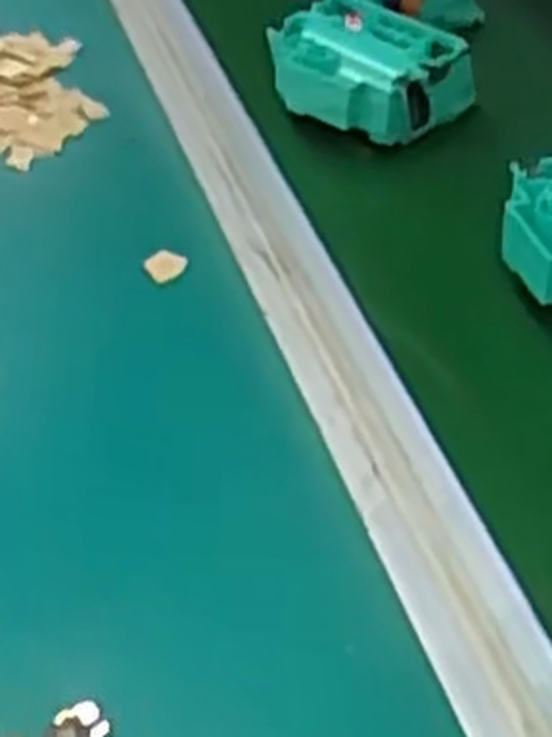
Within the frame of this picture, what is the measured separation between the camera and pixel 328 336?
1.637 ft

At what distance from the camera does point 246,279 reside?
0.53 metres

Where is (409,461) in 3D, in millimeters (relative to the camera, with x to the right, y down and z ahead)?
(44, 30, 453)

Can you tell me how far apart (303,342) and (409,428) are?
6.0cm

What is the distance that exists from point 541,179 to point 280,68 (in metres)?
0.14

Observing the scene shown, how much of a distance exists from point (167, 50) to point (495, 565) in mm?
361

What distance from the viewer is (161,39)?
69.7cm

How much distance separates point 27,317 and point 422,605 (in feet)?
0.72

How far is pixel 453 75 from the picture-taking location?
598 mm

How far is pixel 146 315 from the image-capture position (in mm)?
533

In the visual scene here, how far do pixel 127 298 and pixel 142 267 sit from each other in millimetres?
14

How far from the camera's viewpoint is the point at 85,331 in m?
0.54

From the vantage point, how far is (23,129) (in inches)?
23.68

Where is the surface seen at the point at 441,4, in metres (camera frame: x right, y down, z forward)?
(0.083, -0.183, 0.673)

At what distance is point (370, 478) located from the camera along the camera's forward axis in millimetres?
450

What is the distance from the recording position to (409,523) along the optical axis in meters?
0.44

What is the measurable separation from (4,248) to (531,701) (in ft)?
0.96

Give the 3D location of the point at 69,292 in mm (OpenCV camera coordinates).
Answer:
(-84, -31, 544)
